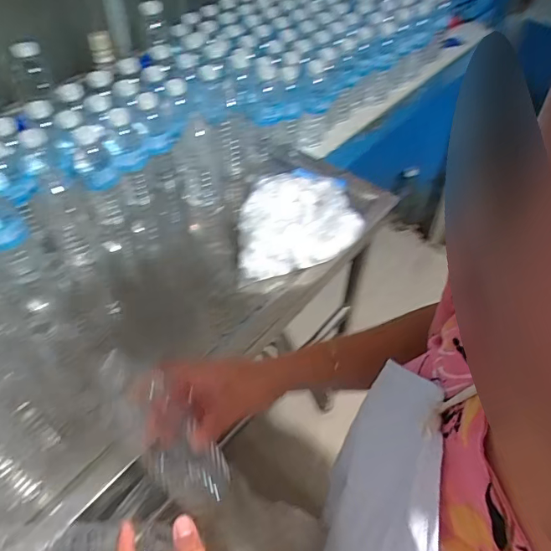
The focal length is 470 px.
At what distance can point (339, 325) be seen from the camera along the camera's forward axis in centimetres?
101.9

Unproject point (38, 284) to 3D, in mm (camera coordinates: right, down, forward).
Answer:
(-363, 13, 716)

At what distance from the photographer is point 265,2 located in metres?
1.069

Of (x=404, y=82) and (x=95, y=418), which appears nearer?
(x=95, y=418)

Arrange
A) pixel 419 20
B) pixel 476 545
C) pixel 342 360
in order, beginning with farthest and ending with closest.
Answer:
pixel 419 20, pixel 342 360, pixel 476 545

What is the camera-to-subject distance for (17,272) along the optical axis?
27.10 inches

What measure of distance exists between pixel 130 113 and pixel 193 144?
0.118 metres

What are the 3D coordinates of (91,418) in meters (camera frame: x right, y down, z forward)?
(-0.226, 0.176, 0.576)

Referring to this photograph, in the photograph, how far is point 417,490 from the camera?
26.7 cm

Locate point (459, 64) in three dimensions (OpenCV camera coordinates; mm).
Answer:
(506, -579, 1289)

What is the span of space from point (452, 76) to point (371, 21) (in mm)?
356

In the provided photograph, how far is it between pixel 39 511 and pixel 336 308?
2.265ft

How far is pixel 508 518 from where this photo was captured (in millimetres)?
210

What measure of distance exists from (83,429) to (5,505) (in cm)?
10.7

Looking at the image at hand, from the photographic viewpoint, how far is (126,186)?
758mm

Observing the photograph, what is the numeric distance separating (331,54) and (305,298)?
537 mm

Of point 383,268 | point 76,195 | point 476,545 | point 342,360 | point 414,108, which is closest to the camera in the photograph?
point 476,545

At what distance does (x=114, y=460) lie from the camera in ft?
1.821

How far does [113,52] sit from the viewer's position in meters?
0.823

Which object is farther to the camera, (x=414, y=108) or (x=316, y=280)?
(x=414, y=108)

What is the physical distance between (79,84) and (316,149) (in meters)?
0.466

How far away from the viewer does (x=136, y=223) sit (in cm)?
80.7
